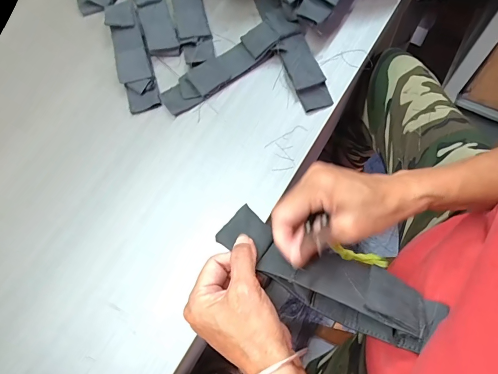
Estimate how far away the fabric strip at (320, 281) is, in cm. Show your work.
Endpoints: (221, 229), (435, 331)
Actual size: about 20.3 cm
Size in pixels = sqrt((435 - 221)^2 + (331 - 229)^2) = 237 px
Focal length: about 340 px
Distance = focal length * actual size / size in pixels = 340 * 20.3 / 237 = 29.1 cm
